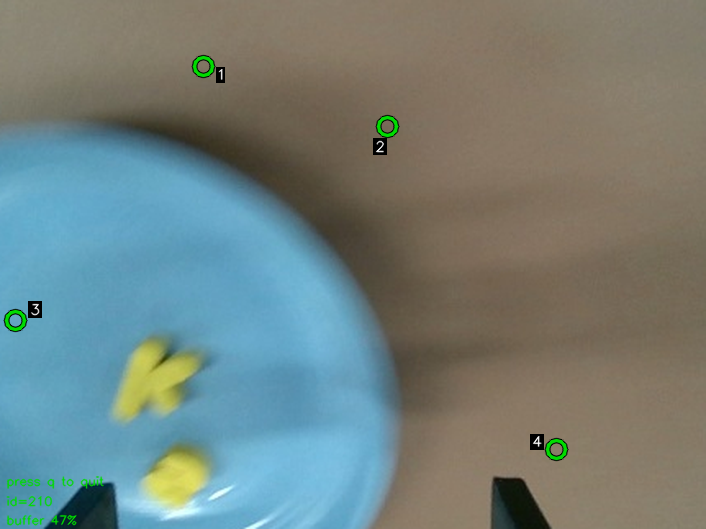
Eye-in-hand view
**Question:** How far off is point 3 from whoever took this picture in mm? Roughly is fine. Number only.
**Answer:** 223

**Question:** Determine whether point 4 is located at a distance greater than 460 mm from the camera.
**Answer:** no

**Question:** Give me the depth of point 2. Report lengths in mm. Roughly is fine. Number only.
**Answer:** 198

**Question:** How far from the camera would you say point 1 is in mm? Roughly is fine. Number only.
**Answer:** 194

